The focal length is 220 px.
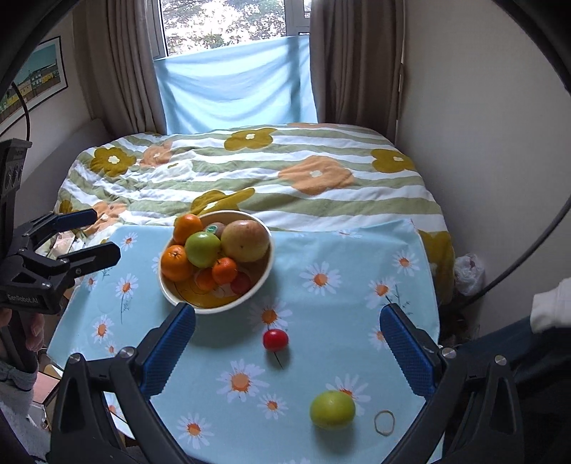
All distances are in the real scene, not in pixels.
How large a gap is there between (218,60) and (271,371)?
5.353 feet

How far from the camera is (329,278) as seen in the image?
1.085 feet

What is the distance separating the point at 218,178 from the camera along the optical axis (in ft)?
2.78

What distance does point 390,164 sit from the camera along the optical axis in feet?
2.72

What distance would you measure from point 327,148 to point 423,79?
681 millimetres

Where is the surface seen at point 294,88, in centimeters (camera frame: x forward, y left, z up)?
(120.6, -5.8, 104.2)

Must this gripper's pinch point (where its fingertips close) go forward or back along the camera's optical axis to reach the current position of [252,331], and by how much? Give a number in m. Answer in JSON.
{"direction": "forward", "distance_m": 0.155}

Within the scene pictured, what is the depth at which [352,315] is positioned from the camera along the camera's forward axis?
0.29 m

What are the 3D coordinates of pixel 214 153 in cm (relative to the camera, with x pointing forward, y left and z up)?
(97.1, 35.1, 44.4)

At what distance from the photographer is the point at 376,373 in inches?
9.17

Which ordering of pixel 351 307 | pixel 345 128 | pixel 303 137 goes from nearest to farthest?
pixel 351 307 → pixel 303 137 → pixel 345 128

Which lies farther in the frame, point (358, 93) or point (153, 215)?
point (358, 93)

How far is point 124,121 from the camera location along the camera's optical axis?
42.32 inches

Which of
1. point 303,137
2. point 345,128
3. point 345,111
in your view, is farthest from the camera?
point 345,111

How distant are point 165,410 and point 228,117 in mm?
1618

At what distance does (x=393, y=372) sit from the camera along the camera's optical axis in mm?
229

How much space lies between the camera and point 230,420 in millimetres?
203

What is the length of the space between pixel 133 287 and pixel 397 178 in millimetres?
896

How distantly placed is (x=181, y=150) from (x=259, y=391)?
3.845 ft

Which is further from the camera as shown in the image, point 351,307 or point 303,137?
point 303,137

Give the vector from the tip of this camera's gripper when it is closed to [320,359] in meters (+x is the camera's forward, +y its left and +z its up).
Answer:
(0.125, -0.043, -0.113)

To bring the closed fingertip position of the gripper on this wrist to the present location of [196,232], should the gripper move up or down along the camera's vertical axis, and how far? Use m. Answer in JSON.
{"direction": "up", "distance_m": 0.055}

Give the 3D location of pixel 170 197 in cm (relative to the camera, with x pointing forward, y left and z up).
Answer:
(79.9, 47.4, 19.0)

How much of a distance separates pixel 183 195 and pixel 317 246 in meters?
0.67

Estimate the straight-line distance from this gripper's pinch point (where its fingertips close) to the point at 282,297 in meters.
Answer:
0.19

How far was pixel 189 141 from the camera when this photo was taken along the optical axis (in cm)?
104.1
